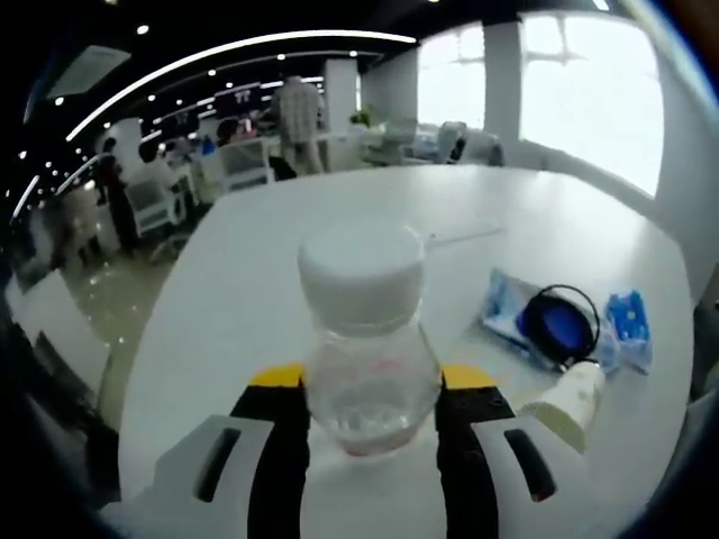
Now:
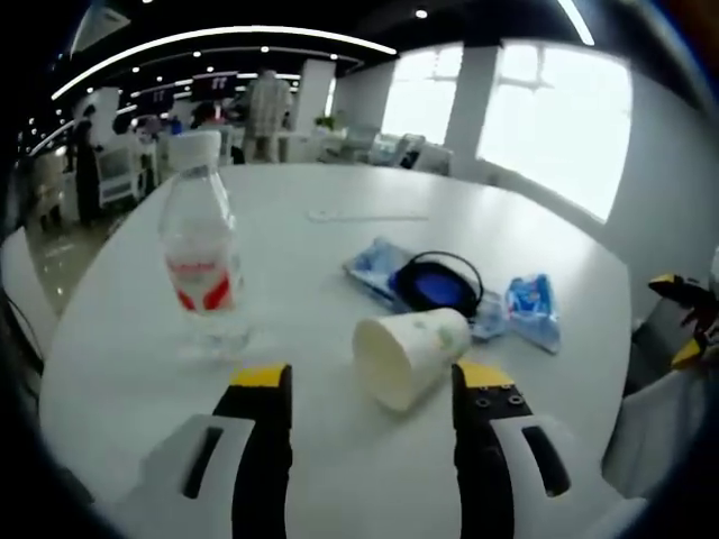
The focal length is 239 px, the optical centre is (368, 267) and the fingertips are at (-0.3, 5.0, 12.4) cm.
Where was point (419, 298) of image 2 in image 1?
[553, 344]
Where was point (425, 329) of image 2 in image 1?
[587, 398]
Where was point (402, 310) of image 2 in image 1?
[541, 362]
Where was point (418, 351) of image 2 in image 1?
[587, 424]
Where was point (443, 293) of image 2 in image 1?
[569, 333]
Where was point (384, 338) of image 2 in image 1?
[562, 422]
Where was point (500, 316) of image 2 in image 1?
[613, 347]
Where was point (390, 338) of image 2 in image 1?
[570, 421]
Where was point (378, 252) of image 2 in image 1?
[500, 291]
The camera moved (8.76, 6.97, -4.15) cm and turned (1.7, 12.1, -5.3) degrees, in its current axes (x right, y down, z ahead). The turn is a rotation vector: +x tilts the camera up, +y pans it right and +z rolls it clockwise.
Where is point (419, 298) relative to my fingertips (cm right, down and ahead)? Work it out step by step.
Same point in image 1: (553, 344)
Lens distortion: too large to triangulate
Estimated depth ≈ 26.6 cm
Right of the camera = (x - centre x) * depth / focal length = (419 - 368) * 26.6 / 239 = 5.7 cm
Down from the camera = (y - centre y) * depth / focal length = (298 - 267) * 26.6 / 239 = 3.5 cm
Offset = (right, down, depth) - fingertips = (5.7, 3.5, 26.6) - (-0.3, 5.0, 12.4) = (6.0, -1.5, 14.2) cm
Is that point where the fingertips would close? no
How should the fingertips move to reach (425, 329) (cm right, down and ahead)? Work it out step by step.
Same point in image 1: (587, 398)
Lens distortion: too large to triangulate
Estimated depth ≈ 16.3 cm
Right of the camera ≈ 4.0 cm
Down from the camera ≈ 4.5 cm
Offset = (right, down, depth) - fingertips = (4.0, 4.5, 16.3) - (-0.3, 5.0, 12.4) = (4.3, -0.5, 3.9) cm
Is that point where the fingertips would close? no
